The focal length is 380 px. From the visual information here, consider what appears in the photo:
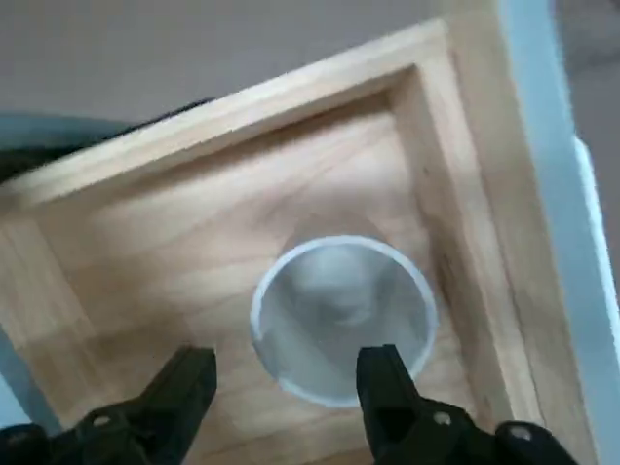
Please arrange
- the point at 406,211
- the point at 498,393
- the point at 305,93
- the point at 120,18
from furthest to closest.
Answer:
1. the point at 120,18
2. the point at 406,211
3. the point at 498,393
4. the point at 305,93

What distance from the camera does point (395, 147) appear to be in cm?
25.5

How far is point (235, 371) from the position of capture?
0.973 ft

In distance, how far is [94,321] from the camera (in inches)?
11.40

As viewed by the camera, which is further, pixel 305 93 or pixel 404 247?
pixel 404 247

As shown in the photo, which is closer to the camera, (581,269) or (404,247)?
(581,269)

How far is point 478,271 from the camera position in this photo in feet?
0.609

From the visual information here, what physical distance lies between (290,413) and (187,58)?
14.59 inches

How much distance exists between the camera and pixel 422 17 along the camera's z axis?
0.391 m

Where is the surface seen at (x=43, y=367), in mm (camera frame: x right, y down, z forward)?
(-173, 88, 243)

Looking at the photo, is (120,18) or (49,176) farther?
(120,18)

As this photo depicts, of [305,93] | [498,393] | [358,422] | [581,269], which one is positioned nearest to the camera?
[581,269]

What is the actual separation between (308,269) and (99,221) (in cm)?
15.5

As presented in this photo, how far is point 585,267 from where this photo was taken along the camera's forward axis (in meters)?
0.134

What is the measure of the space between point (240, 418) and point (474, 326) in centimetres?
20.0

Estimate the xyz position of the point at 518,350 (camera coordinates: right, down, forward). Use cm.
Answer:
(10.9, 6.2, 19.4)

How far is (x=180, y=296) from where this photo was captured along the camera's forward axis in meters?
0.283

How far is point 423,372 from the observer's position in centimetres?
29.5

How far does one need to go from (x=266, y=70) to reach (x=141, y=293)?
0.267m

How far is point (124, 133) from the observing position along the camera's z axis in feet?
0.846

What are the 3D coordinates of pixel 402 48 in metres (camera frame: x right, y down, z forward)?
(0.040, -0.080, 0.163)

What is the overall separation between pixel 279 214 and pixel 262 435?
187 mm

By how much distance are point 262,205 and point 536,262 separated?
17.3 centimetres
